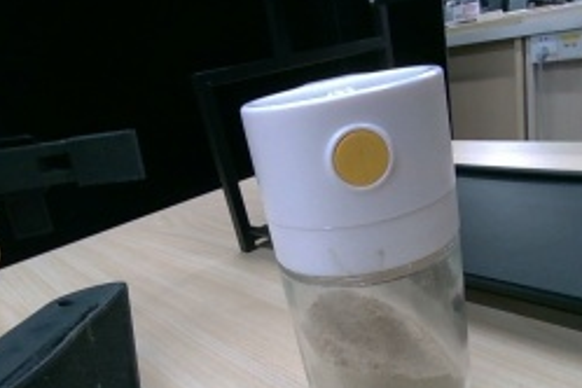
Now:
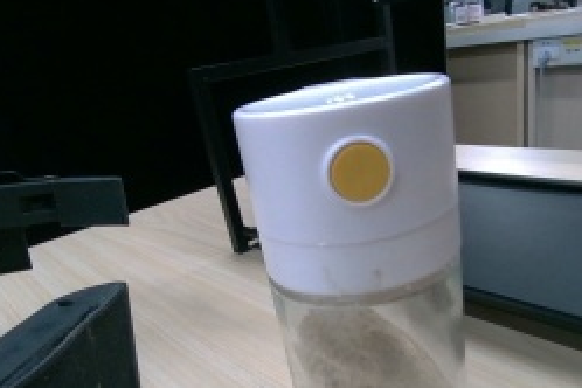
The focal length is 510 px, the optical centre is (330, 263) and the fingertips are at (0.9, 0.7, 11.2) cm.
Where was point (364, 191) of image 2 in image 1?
[365, 175]
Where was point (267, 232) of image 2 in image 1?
[275, 218]
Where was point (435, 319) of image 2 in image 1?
[438, 300]
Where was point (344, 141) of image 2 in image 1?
[346, 129]
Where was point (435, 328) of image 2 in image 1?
[438, 309]
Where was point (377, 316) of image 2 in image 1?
[382, 296]
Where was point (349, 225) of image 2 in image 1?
[352, 208]
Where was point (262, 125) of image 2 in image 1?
[269, 116]
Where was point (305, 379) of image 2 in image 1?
[315, 359]
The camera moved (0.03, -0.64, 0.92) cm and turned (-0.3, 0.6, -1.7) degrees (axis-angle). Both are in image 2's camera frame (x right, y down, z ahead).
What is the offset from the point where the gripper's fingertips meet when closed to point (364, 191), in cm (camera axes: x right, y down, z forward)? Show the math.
In image 1: (365, 175)
Lens distortion: small
With the camera's turn undone = (365, 175) rotated by (0.3, -0.6, 1.7) degrees = (362, 173)
Shift in y = 173 − 191 = -18 px
Pixels from centre = 173 − 263 = -90 px
Depth = (focal length × move down − pixels from centre × move ahead) ÷ shift = (510 × (-0.64) − (-90) × 0.92) ÷ (-18) = (-326.4 − (-82.8)) ÷ (-18) = -243.6 ÷ (-18) = 13.5 cm
Right of the camera = (x − centre x) × depth ÷ focal length = (364 − 330) × 13.5 ÷ 510 = 0.9 cm
Down from the camera = (y − centre y) × depth ÷ focal length = (191 − 263) × 13.5 ÷ 510 = -1.9 cm
From the fingertips = (right, down, depth) − fingertips = (0.9, -1.9, 13.5) − (0.9, 0.7, 11.2) = (0.0, -2.6, 2.3) cm
Between the fingers? no
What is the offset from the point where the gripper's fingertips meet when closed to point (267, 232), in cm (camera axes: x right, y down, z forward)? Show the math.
In image 1: (275, 218)
Lens distortion: small
With the camera's turn undone = (275, 218) rotated by (0.3, -0.6, 1.7) degrees = (271, 214)
Shift in y = 214 − 232 = -18 px
Pixels from centre = 214 − 263 = -49 px
Depth = (focal length × move down − pixels from centre × move ahead) ÷ shift = (510 × (-0.64) − (-49) × 0.92) ÷ (-18) = (-326.4 − (-45.08)) ÷ (-18) = -281.32 ÷ (-18) = 15.6 cm
Right of the camera = (x − centre x) × depth ÷ focal length = (267 − 330) × 15.6 ÷ 510 = -1.9 cm
Down from the camera = (y − centre y) × depth ÷ focal length = (232 − 263) × 15.6 ÷ 510 = -0.9 cm
From the fingertips = (right, down, depth) − fingertips = (-1.9, -0.9, 15.6) − (0.9, 0.7, 11.2) = (-2.8, -1.6, 4.4) cm
Between the fingers? no
